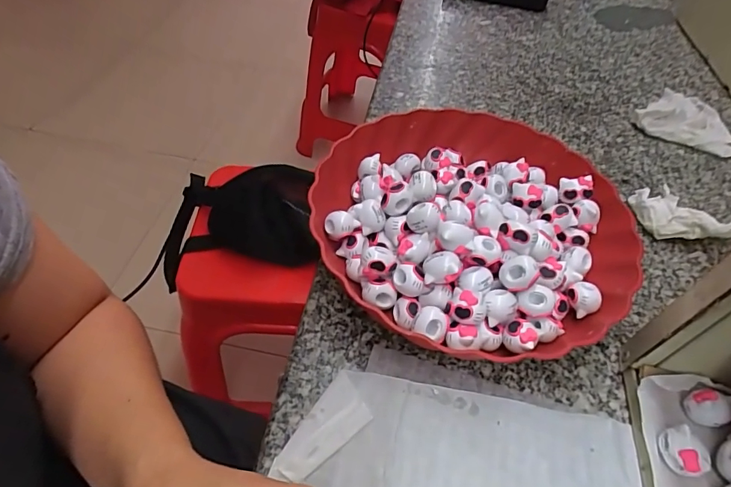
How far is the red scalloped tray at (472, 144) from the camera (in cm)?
36.3
